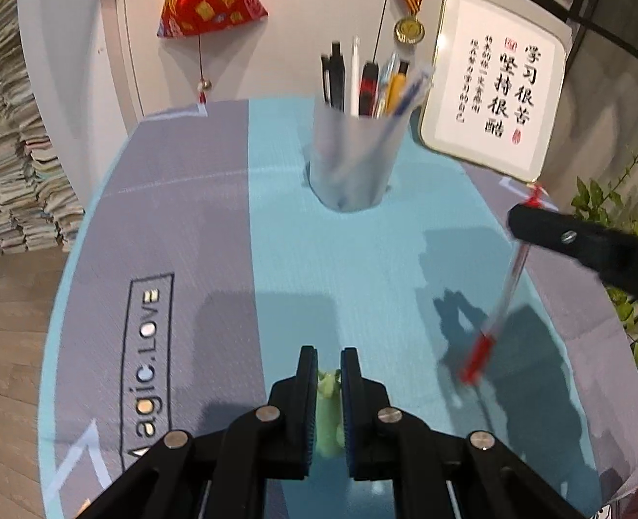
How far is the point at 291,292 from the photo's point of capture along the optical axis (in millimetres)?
210

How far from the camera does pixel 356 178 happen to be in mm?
235

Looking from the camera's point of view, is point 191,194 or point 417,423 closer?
point 417,423

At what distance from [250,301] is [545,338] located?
247mm

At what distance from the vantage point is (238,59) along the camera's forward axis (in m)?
0.50

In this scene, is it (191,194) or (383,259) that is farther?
(191,194)

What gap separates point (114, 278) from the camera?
202 millimetres

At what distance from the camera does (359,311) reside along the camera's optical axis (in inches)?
8.09

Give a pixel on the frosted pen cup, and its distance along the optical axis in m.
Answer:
[356, 157], 0.218 m

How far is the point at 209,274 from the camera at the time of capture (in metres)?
0.21

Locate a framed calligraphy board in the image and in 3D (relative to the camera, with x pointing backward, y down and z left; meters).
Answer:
(492, 104), at (-0.301, -0.206, -0.220)

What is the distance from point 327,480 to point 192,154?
33.0 cm

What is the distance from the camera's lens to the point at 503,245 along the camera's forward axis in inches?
10.26

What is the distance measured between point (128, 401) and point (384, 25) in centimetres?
70.5

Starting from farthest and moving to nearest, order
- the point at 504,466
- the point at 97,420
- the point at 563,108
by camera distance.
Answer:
the point at 563,108 → the point at 97,420 → the point at 504,466

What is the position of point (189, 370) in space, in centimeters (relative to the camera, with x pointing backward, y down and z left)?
(-16.8, 6.9, 8.3)

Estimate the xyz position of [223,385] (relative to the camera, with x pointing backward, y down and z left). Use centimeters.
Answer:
(-16.6, 7.6, 6.0)

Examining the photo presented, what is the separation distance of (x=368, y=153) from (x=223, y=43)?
0.50 meters

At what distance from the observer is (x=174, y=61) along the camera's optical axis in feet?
1.55
